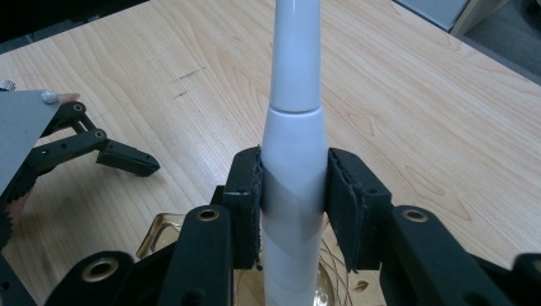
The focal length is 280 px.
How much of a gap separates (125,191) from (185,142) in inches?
2.44

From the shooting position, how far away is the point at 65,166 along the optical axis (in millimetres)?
228

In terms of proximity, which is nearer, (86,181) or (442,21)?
(86,181)

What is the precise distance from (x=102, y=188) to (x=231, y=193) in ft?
0.62

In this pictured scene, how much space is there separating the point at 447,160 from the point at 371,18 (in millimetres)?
202

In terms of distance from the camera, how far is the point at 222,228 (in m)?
0.07

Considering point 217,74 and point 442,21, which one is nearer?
point 217,74

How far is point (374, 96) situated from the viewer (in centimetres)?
27.5

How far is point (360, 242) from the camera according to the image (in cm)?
7.6

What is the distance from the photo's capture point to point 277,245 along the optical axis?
4.10 inches

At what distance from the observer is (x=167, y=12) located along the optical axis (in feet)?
1.11

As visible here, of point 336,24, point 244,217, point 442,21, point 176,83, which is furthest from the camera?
point 442,21

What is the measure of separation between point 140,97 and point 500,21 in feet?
5.53

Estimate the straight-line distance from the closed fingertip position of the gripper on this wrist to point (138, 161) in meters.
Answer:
0.14

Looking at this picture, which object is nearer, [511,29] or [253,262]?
[253,262]

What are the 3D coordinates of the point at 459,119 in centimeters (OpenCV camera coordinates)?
(18.1, -3.3, 26.1)

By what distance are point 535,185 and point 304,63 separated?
0.26 meters

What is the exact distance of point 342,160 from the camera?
94mm

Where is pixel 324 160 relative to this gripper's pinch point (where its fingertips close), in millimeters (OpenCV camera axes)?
(10, -6, -19)

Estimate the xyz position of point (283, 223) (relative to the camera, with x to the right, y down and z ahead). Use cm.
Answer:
(0.5, 2.5, 9.7)

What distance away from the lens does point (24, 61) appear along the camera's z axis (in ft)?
0.96

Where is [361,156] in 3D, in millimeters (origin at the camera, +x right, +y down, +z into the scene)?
(80, 2, 239)

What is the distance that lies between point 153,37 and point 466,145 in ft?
1.12

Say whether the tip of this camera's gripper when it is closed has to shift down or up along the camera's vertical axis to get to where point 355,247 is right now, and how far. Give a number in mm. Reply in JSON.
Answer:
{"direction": "down", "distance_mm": 18}

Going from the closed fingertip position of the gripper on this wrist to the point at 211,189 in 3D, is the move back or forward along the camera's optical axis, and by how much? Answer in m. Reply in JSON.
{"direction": "forward", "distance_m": 0.108}

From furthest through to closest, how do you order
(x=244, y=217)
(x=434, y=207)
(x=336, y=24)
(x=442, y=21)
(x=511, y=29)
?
(x=511, y=29)
(x=442, y=21)
(x=336, y=24)
(x=434, y=207)
(x=244, y=217)

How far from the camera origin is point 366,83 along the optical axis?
28.3 centimetres
